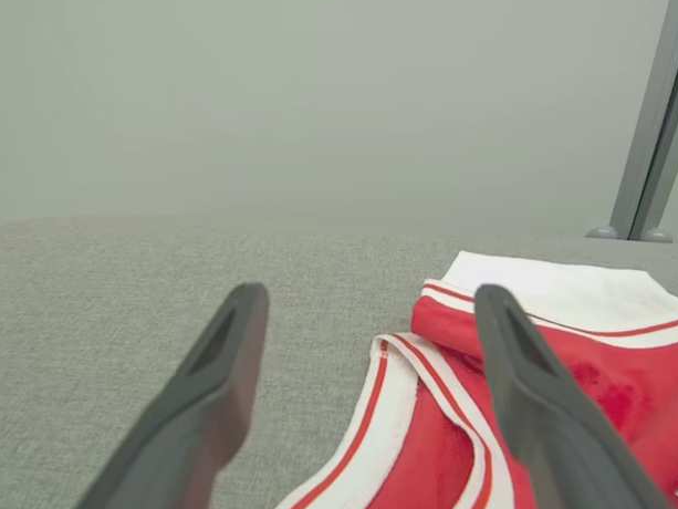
Query: the depth at the point at <170, 234>?
Result: 0.424 m
Query: Need depth of the point at <633, 97> from the camera.
Result: 0.608 m
Query: What's the distance from my viewpoint to the point at <313, 444>?
Result: 0.224 m
Query: Depth reading at the point at <167, 213>?
Result: 0.797 m
Query: the depth at the point at <674, 207>?
Result: 0.664 m
